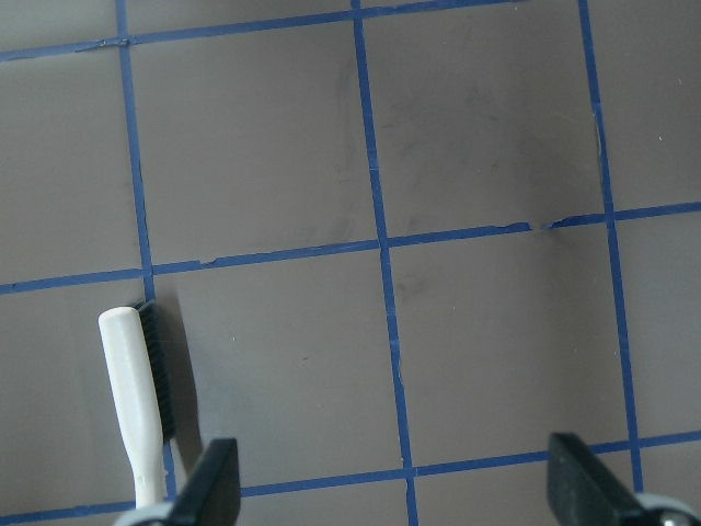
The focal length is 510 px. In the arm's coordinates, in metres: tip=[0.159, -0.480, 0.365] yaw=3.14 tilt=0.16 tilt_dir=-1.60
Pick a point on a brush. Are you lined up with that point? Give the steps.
Brush: at (135, 358)
Going straight down, the gripper lands at: (365, 340)
Error right in the image ≈ -0.215 m
Error up in the image ≈ -0.007 m
Image right, in the arm's axes = (cos(yaw), sin(yaw)) = (cos(3.14), sin(3.14)) = (-1.000, 0.002)
Image up, in the arm's axes = (-sin(yaw), cos(yaw)) = (-0.002, -1.000)
Move = error right · image right + error up · image up = -0.215 · (-1.000, 0.002) + (-0.007) · (-0.002, -1.000) = (0.215, 0.007) m
Goal = tip + move = (0.159, -0.480) + (0.215, 0.007) = (0.374, -0.473) m
Length of the move = √(0.215² + 0.007²) = 0.215 m
Lined up (within 0.02 m)? 0.215 ≥ 0.02, so no
